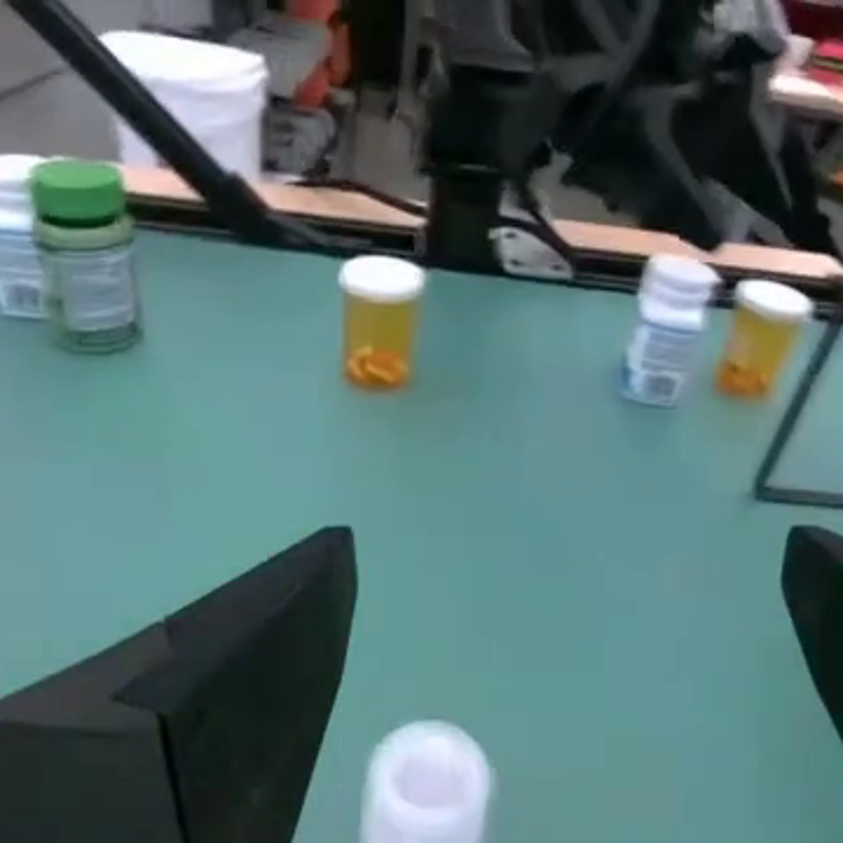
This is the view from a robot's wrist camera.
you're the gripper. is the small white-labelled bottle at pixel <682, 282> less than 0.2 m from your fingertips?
No
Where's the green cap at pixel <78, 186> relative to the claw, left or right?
It's left for the green cap at pixel <78, 186>.
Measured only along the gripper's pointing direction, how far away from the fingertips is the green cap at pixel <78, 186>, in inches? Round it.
12 in along the approach axis.
